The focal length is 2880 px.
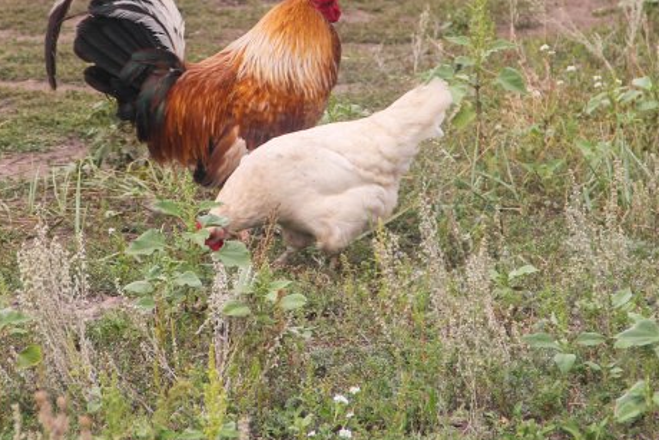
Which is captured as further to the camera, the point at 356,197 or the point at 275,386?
the point at 356,197

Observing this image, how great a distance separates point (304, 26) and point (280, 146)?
1.40 metres

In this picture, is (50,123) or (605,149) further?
(50,123)

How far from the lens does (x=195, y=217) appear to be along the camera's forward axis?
8698 mm

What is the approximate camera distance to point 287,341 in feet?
28.1

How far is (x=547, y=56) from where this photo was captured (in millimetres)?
13103

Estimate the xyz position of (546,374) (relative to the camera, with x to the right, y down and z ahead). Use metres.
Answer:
(0.63, 0.45, 8.37)

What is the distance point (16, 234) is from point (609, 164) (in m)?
2.27

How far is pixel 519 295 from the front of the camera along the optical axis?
29.4 ft

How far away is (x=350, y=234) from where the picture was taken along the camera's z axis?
1012cm

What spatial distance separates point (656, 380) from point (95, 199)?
402 centimetres

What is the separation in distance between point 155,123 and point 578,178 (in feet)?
5.69

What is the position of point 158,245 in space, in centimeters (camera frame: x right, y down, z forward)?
(-49, 7, 832)

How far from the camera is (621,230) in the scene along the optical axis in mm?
9082

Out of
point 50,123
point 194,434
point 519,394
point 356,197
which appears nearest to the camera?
point 194,434

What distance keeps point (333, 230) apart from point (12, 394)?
2.10 meters

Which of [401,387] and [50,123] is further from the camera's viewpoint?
[50,123]

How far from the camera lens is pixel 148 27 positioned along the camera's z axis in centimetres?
1155

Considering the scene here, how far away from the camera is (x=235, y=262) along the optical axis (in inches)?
324

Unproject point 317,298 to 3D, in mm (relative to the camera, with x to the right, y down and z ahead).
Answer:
(-41, 264, 9663)

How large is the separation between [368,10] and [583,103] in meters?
4.88

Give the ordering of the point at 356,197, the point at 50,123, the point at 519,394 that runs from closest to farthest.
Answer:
the point at 519,394 → the point at 356,197 → the point at 50,123

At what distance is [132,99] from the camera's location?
11.7 m
